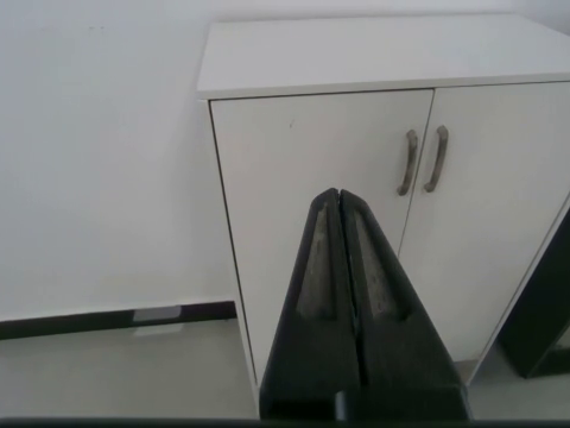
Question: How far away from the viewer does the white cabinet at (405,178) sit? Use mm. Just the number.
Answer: 533

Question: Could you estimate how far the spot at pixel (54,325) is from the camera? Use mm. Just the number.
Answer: 1060

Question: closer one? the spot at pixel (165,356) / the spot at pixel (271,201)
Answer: spot at pixel (271,201)

